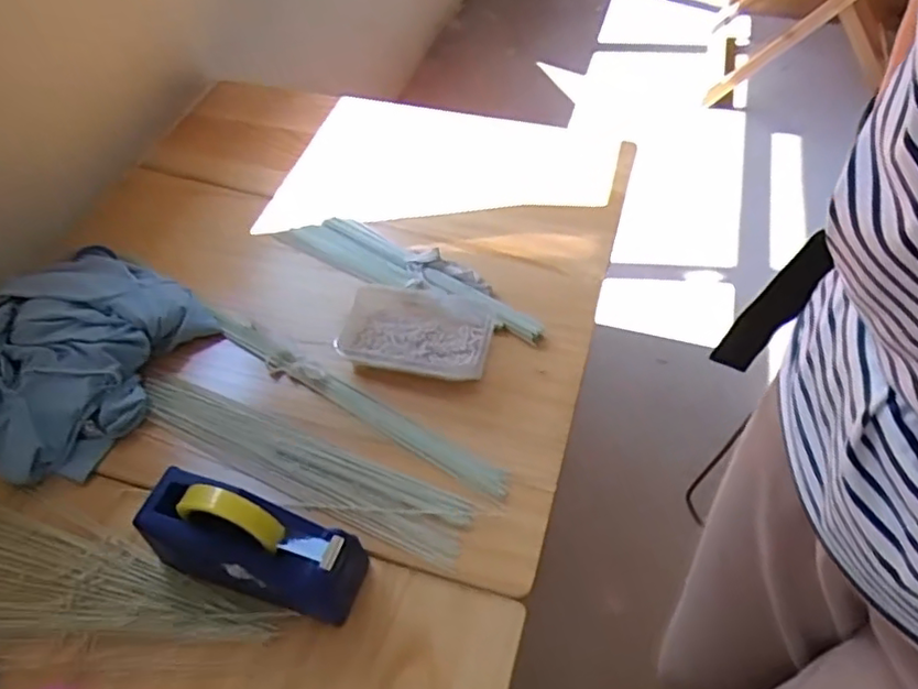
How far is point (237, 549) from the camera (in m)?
0.609
